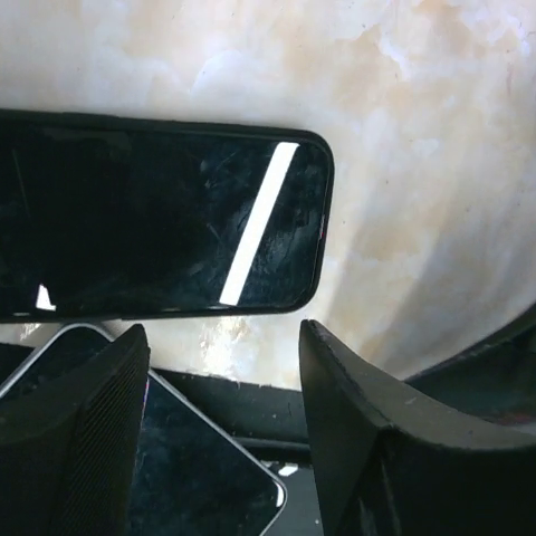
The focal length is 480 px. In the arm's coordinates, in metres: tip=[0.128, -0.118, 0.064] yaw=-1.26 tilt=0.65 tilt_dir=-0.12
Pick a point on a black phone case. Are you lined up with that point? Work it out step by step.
Black phone case: at (73, 120)
Spot straight below the gripper: (189, 284)
Offset right in the image ≈ -0.040 m
Offset up in the image ≈ 0.063 m
Image right, in the arm's axes = (cos(yaw), sin(yaw)) = (cos(-1.26), sin(-1.26)) = (0.306, -0.952)
Image up, in the arm's axes = (-sin(yaw), cos(yaw)) = (0.952, 0.306)
Move = offset right * image right + offset up * image up = -0.040 * (0.306, -0.952) + 0.063 * (0.952, 0.306) = (0.048, 0.057) m
Target = tip + move = (0.128, -0.118) + (0.048, 0.057) = (0.176, -0.061) m
Distance to move = sqrt(0.048^2 + 0.057^2) = 0.075 m
Lined up (within 0.02 m)? 0.075 >= 0.02, so no
